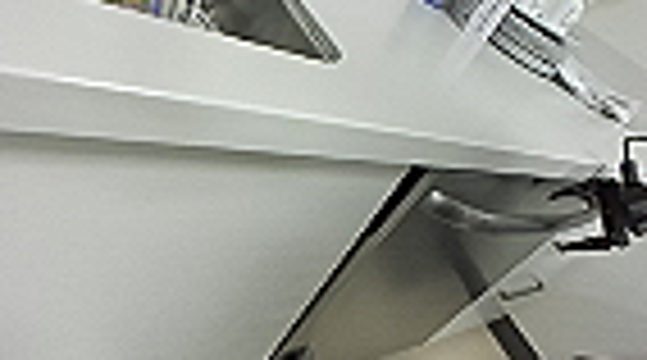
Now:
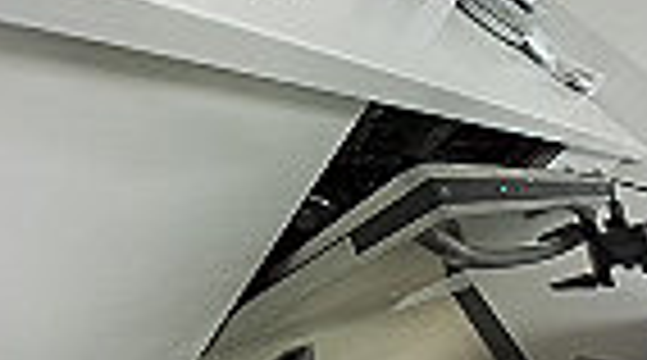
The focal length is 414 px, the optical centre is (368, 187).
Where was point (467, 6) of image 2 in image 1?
[498, 42]
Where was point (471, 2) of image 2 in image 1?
[503, 38]
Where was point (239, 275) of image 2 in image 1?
[282, 297]
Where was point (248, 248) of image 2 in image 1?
[292, 272]
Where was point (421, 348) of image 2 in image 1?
out of view
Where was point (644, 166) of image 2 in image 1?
out of view
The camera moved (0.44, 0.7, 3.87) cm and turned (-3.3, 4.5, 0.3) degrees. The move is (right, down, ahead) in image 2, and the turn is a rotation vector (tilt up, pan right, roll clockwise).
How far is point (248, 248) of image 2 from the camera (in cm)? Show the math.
Match in image 1: (292, 272)
Lens distortion: small
Corrected for the turn = (292, 272) rotated by (3.3, -4.5, -0.3) degrees = (259, 249)
Parallax in x = 259 − 248 = 11 px
Pixels from centre = 259 − 368 = -109 px
Depth = (focal length × move right − pixels from centre × move ahead) / parallax = (414 × 0.44 − (-109) × 3.87) / 11 = (182.16 − (-421.83)) / 11 = 603.99 / 11 = 54.9 cm
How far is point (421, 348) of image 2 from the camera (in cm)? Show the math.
Match in image 1: out of view, so can't triangulate
Depth by eye ≈ 140.5 cm
